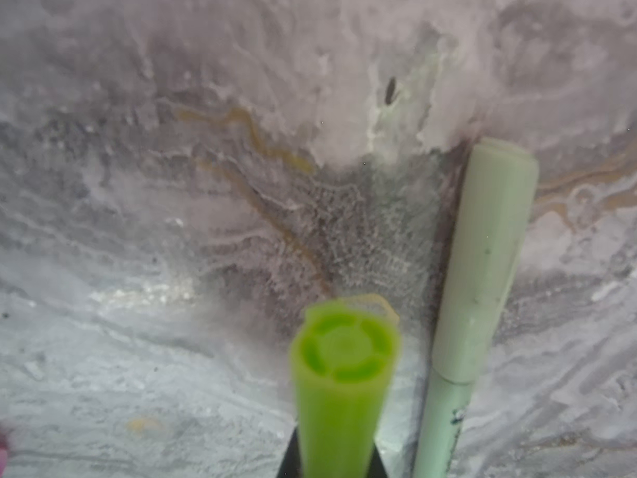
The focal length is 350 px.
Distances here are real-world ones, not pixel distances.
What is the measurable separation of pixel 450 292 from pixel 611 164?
0.047 meters

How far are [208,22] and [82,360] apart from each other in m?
0.081

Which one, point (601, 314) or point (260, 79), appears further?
point (601, 314)

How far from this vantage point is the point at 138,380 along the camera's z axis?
96 millimetres

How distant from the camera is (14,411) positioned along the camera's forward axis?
0.314 feet

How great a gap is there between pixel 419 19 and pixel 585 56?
3.6 centimetres

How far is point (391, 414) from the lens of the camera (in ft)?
0.370

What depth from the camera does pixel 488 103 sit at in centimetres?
7.2

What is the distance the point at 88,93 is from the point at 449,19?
0.221ft

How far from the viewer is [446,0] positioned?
6.4 cm

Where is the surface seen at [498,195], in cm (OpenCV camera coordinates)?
(3.6, -0.8, 7.0)

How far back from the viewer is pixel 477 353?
8.7cm

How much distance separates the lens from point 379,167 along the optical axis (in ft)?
0.250

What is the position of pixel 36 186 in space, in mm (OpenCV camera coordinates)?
(-56, -10, 71)

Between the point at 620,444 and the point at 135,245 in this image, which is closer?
the point at 135,245

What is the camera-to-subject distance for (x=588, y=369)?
0.113 m

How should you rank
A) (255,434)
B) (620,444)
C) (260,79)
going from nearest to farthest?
(260,79) → (255,434) → (620,444)
